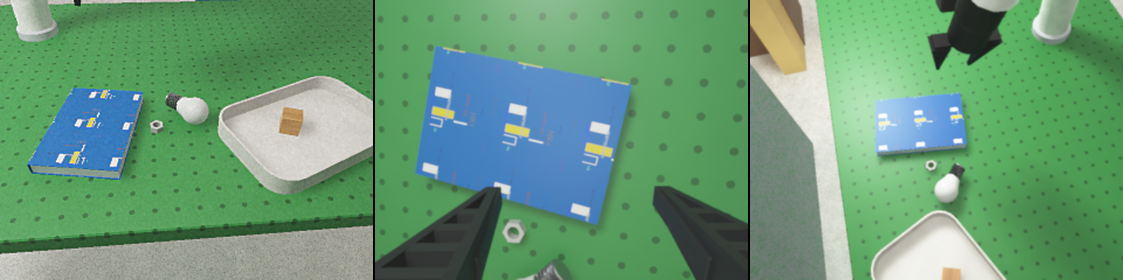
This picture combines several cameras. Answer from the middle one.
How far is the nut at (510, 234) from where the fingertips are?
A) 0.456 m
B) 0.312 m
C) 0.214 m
C

